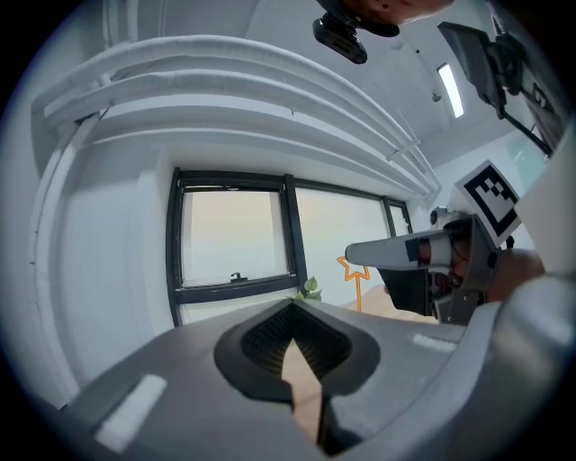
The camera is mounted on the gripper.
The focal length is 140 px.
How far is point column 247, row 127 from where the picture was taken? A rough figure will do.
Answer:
approximately 78cm
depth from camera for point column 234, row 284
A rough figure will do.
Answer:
approximately 82cm
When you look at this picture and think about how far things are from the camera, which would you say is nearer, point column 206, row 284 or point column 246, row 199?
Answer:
point column 206, row 284
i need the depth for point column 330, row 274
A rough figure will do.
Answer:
approximately 114cm
